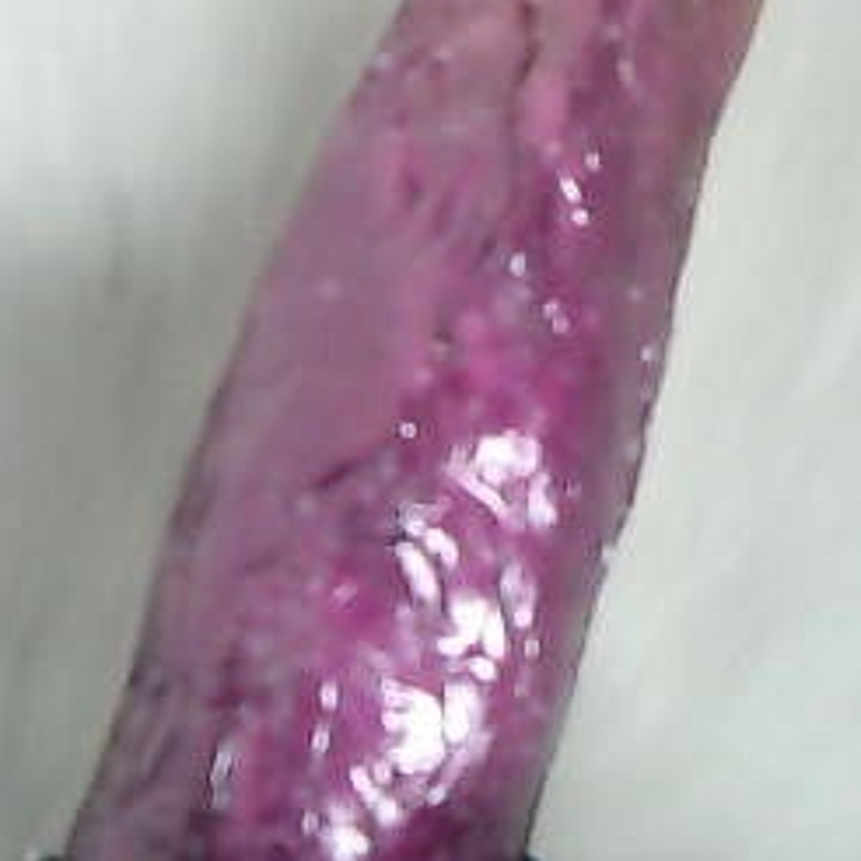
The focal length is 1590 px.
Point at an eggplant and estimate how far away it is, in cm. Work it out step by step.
Pixel: (404, 656)
Edges: (168, 533), (585, 624)
Size in the image = √((585 − 168)² + (624 − 533)²) = 427 px
Actual size ≈ 2.9 cm
Distance from the camera = focal length × actual size / size in the image = 1590 × 2.9 / 427 = 10.8 cm
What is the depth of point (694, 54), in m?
0.12
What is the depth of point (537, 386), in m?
0.10
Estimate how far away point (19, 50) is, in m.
0.20
